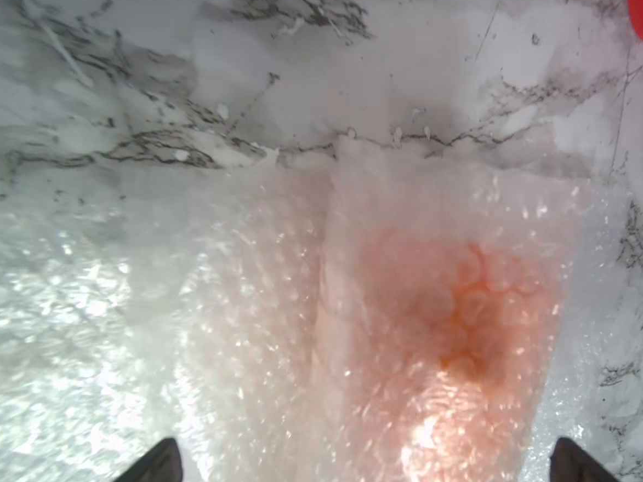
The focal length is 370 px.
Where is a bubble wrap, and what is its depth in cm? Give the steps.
Pixel: (226, 236)
Opposite edges: (148, 366), (308, 366)
Span in the image = 308 − 148 = 160 px
Real span ≈ 7.5 cm
Distance from the camera = focal length × real span ÷ span in the image = 370 × 7.5 ÷ 160 = 17.3 cm
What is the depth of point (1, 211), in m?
0.125
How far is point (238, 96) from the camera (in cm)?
14.9
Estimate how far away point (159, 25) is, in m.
0.132
